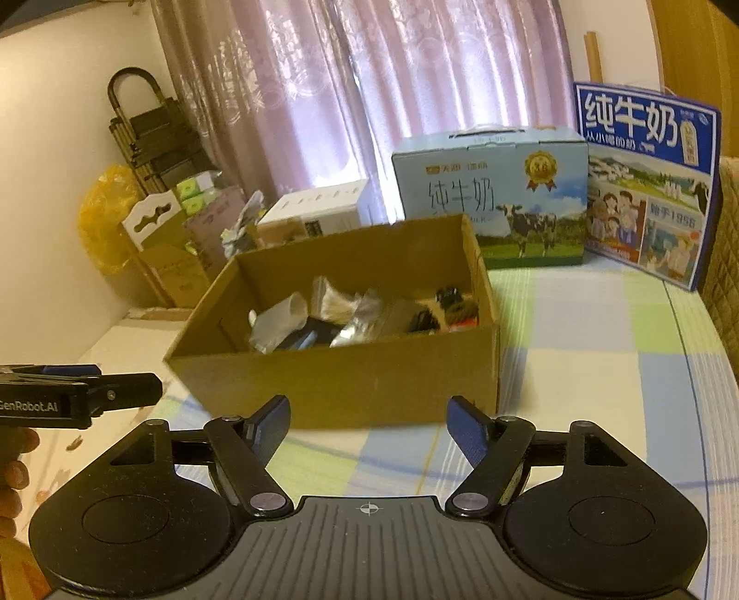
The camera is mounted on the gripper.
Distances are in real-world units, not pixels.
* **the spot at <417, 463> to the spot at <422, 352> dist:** 12.0 centimeters
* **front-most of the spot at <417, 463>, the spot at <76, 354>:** The spot at <417, 463>
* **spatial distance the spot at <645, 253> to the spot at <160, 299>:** 160.2 centimeters
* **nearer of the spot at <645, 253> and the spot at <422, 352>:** The spot at <422, 352>
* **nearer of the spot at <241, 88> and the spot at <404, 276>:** The spot at <404, 276>
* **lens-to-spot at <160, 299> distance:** 130.3 centimeters
